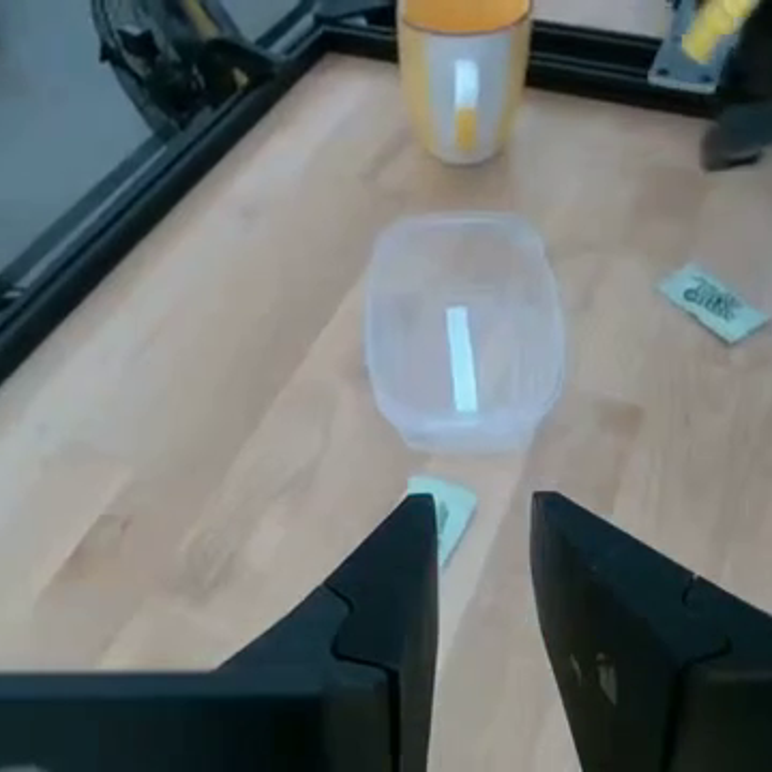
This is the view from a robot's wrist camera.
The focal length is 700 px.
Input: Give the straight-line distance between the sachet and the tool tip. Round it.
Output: about 11 inches
